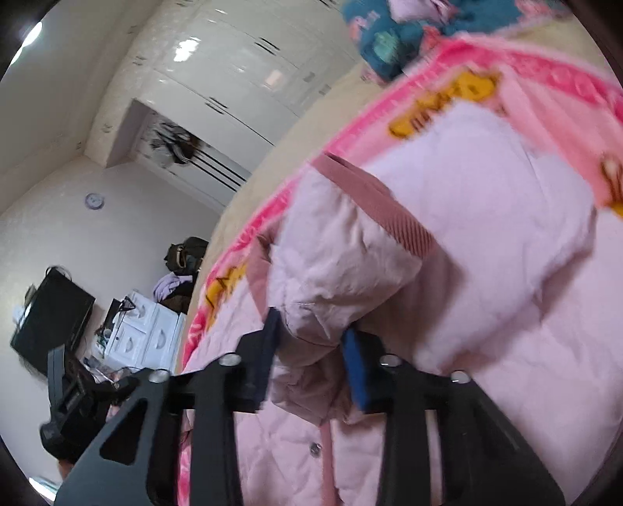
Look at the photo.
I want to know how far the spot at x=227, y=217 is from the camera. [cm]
approx. 129.3 cm
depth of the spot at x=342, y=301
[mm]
approx. 103 mm
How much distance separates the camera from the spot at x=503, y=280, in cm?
approx. 10.0 cm
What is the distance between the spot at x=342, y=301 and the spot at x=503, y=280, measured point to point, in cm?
approx. 9.3 cm
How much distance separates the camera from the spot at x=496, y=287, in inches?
approx. 4.0 in
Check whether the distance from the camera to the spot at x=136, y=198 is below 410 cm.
yes
